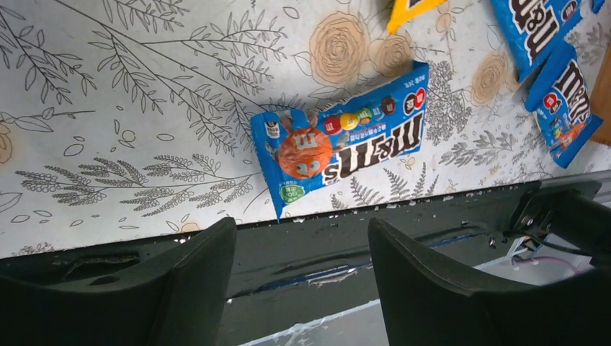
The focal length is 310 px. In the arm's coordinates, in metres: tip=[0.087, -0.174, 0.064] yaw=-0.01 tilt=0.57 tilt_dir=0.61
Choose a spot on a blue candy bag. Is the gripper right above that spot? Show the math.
Blue candy bag: at (317, 144)
Where the gripper would land: (275, 181)
Offset right in the image ≈ 0.025 m
Offset up in the image ≈ 0.019 m
Image right, in the arm's axes = (cos(yaw), sin(yaw)) = (cos(-0.01), sin(-0.01)) = (1.000, -0.010)
Image up, in the arm's axes = (-sin(yaw), cos(yaw)) = (0.010, 1.000)
Move = offset right × image right + offset up × image up = 0.025 × (1.000, -0.010) + 0.019 × (0.010, 1.000) = (0.025, 0.019) m
Goal = tip + move = (0.087, -0.174) + (0.025, 0.019) = (0.112, -0.155) m
Distance to move = √(0.025² + 0.019²) = 0.031 m
Lined up (within 0.02 m)? 0.031 ≥ 0.02, so no
